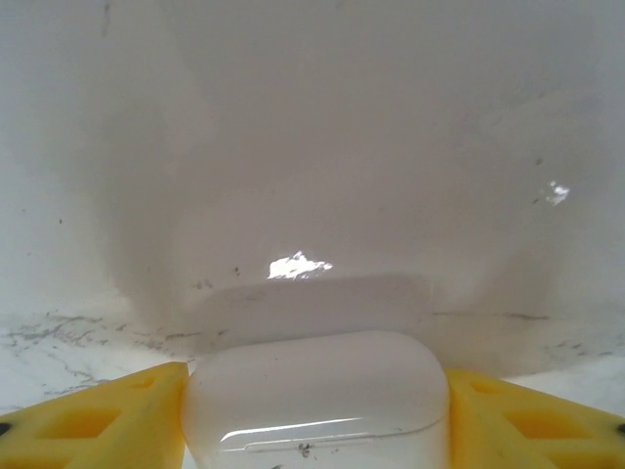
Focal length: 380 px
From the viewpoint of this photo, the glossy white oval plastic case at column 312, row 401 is 7.7 cm away.
